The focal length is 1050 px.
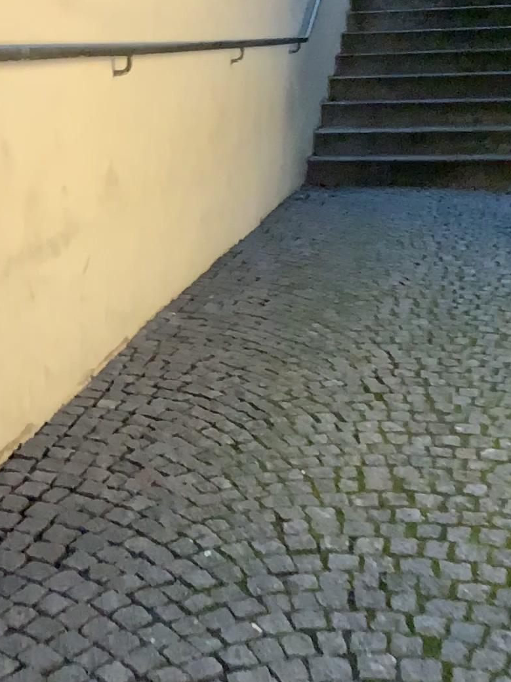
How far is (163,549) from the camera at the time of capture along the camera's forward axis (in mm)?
1946

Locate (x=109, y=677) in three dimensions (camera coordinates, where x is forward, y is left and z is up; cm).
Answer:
(155, 22, -51)

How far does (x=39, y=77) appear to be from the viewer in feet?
8.18

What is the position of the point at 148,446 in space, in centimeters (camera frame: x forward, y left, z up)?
(242, 25, -24)

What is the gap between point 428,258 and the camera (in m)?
4.45

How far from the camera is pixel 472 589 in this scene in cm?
183

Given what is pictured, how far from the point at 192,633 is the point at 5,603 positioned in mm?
329

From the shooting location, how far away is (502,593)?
182 cm

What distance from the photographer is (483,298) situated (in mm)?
3827

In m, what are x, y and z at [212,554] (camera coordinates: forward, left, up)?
(1.94, 0.08, -0.40)

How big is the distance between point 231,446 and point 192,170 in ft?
6.14

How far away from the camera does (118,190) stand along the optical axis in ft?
10.3

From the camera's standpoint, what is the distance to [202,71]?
4.22m

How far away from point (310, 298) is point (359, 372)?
84 centimetres

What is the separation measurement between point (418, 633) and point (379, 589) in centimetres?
15

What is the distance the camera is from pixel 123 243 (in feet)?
10.5
